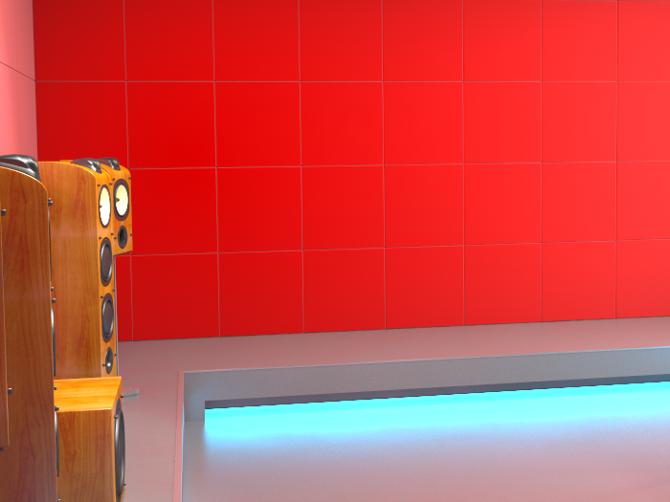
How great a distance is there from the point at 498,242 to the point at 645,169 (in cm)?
107

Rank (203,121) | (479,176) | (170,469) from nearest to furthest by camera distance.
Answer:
(170,469) → (203,121) → (479,176)

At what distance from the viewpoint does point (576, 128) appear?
527 centimetres

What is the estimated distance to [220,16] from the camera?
483cm

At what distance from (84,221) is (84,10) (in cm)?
215

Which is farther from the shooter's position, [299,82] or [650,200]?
[650,200]

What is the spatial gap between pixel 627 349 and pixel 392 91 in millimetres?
1974

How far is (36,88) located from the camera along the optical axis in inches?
185

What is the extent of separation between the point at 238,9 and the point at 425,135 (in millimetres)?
1334

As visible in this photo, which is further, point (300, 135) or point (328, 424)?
point (300, 135)

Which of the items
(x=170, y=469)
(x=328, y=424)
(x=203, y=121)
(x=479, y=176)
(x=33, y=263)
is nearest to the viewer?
(x=33, y=263)

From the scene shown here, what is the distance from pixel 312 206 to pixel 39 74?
1.72 metres

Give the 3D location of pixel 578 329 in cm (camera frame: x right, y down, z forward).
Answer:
(146, 47, 513)

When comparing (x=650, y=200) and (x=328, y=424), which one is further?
(x=650, y=200)

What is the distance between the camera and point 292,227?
5031mm

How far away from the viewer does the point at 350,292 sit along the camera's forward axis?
16.8ft

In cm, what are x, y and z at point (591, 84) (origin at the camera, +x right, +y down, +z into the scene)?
(159, -104, 526)

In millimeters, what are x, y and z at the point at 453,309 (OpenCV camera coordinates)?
(727, 357, 5254)

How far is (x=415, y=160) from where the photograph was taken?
5119 millimetres

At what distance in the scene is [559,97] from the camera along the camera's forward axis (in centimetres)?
523

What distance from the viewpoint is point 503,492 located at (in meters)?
3.30

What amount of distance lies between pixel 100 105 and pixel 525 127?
2.55 meters

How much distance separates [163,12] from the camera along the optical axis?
15.7 feet
